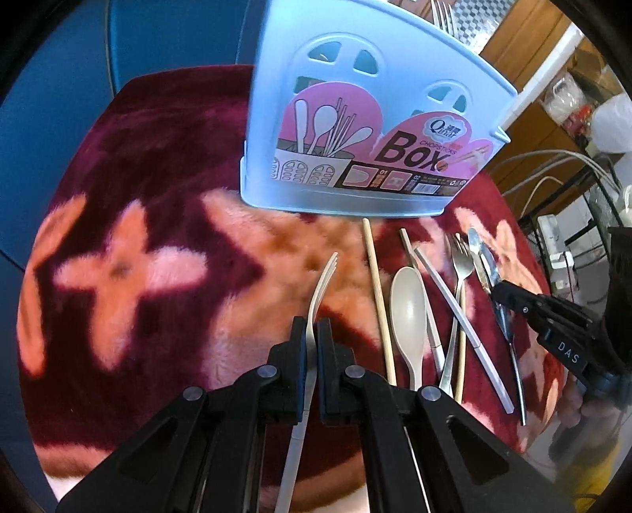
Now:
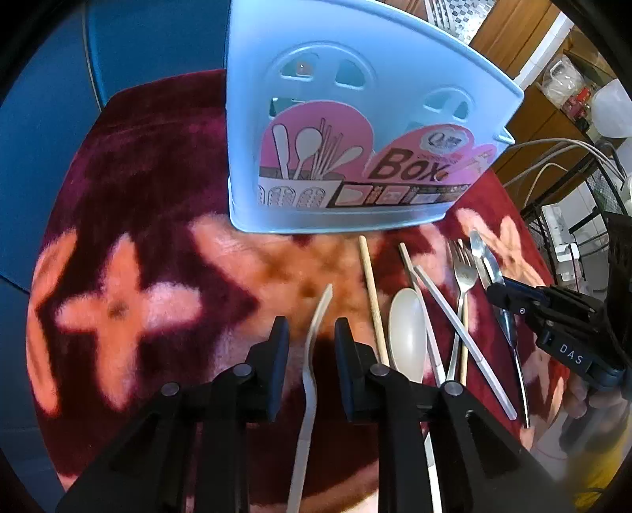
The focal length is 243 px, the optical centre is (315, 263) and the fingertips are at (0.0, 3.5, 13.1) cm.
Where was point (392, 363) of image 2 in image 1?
[392, 338]
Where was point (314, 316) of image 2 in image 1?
[318, 287]
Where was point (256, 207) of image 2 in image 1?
[268, 181]
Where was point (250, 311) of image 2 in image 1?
[255, 277]
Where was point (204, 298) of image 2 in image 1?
[210, 263]
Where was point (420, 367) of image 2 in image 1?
[420, 347]
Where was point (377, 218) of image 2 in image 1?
[380, 204]
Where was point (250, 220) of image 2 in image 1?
[261, 196]
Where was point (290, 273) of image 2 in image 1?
[296, 246]
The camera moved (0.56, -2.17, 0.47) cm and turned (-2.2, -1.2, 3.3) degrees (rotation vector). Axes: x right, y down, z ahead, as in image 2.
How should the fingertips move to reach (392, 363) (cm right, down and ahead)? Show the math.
Same point in image 1: (392, 338)
Lens distortion: too large to triangulate
Depth by eye ≈ 12.7 cm
Right of the camera ≈ 4.4 cm
Down from the camera ≈ 5.8 cm
From the fingertips = (right, down, depth) - fingertips = (4.4, 5.8, 12.7) - (0.0, 3.5, 13.1) = (4.4, 2.3, -0.4) cm
Would closing now pinch that exact spot? no
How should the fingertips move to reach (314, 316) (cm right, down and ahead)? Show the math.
Same point in image 1: (318, 287)
Lens distortion: small
Corrected for the turn = (318, 287) rotated by (2.2, 1.2, -3.3) degrees = (324, 277)
Parallax in y = 277 - 316 = -39 px
Pixels from centre = 277 - 263 = 14 px
Depth = (focal length × move down - pixels from centre × move ahead) / parallax = (243 × (-2.17) - 14 × 0.47) / (-39) = (-527.31 - 6.58) / (-39) = -533.89 / (-39) = 13.7 cm
Right of the camera = (x - centre x) × depth / focal length = (314 - 315) × 13.7 / 243 = -0.1 cm
Down from the camera = (y - centre y) × depth / focal length = (316 - 263) × 13.7 / 243 = 3.0 cm
From the fingertips = (right, down, depth) - fingertips = (-0.1, 3.0, 13.7) - (0.0, 3.5, 13.1) = (-0.1, -0.5, 0.6) cm
Would closing now pinch that exact spot? maybe
